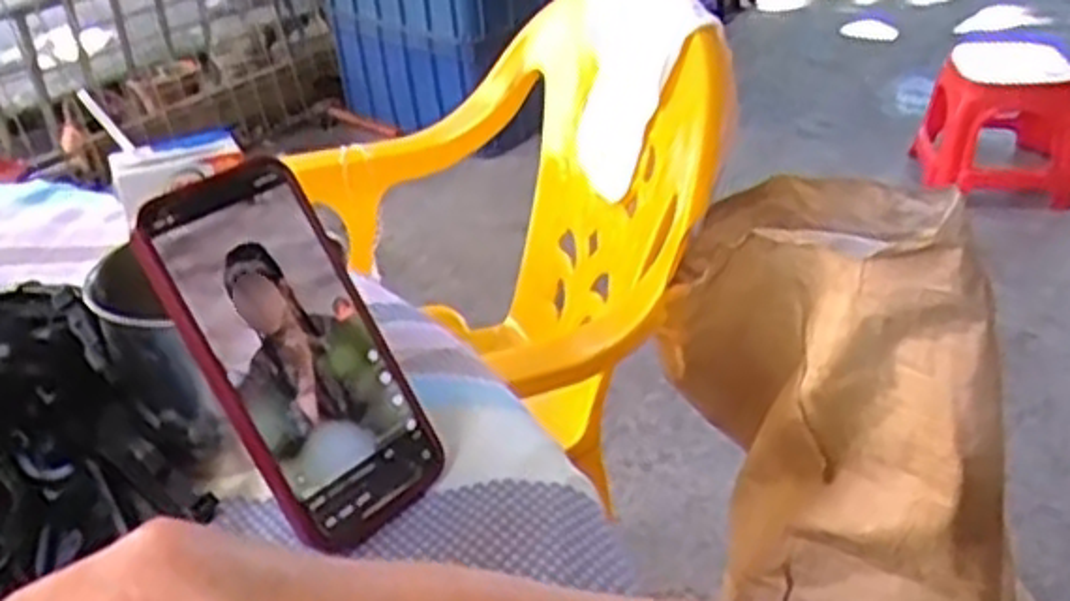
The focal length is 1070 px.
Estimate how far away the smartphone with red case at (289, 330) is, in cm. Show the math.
Edges: (188, 183), (380, 530)
Real span ≈ 16.5 cm
Span in the image = √((380 - 188)² + (530 - 183)²) = 397 px
Depth = focal length · real span / span in the image = 1070 · 16.5 / 397 = 44.5 cm
